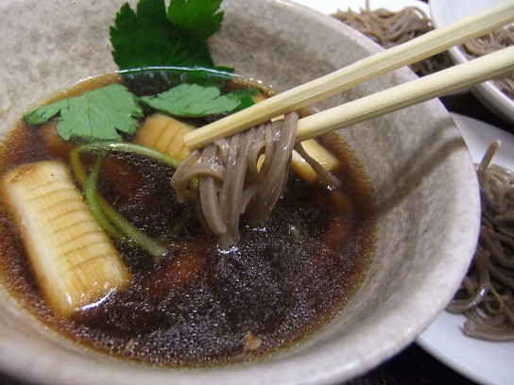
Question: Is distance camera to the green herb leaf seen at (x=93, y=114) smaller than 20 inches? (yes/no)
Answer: yes

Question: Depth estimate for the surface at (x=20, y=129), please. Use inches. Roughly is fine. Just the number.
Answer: 9

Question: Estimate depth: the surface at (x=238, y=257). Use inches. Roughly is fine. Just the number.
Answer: 8

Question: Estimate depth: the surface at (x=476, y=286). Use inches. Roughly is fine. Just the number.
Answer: 10

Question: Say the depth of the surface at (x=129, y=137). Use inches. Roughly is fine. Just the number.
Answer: 9

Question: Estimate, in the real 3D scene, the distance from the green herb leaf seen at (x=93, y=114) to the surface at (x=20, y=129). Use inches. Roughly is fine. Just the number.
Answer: 1

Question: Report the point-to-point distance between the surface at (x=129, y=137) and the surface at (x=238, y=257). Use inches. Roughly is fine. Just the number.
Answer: 2

